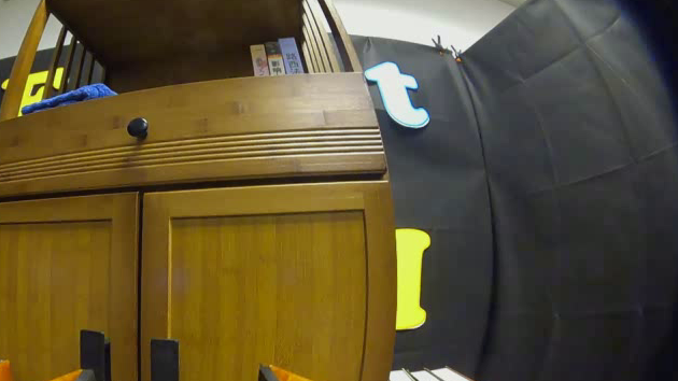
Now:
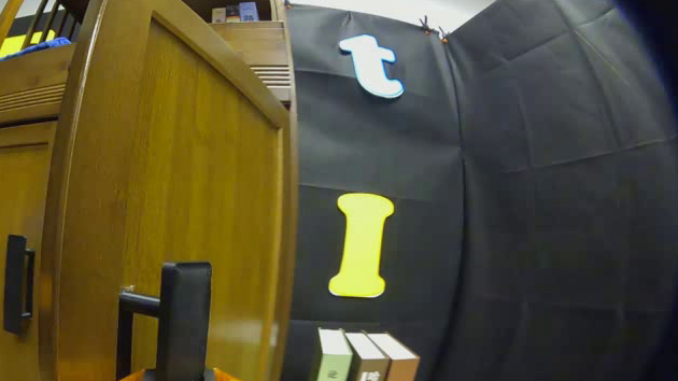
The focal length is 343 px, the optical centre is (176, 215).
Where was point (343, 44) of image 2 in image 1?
[369, 74]
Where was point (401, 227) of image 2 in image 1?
[438, 257]
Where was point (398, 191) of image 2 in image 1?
[433, 222]
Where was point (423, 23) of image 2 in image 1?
[436, 43]
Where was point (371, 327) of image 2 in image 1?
[422, 359]
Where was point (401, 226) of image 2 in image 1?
[438, 256]
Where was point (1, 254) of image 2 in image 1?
[71, 347]
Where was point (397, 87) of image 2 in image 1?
[423, 116]
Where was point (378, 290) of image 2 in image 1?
[420, 320]
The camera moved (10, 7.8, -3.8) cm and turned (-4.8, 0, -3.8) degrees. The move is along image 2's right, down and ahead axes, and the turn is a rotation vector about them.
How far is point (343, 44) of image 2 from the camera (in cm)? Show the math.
In image 1: (369, 74)
Lens distortion: too large to triangulate
Estimated depth: about 85.3 cm
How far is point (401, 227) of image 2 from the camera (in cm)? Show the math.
In image 1: (438, 257)
Lens distortion: too large to triangulate
Estimated depth: about 76.7 cm
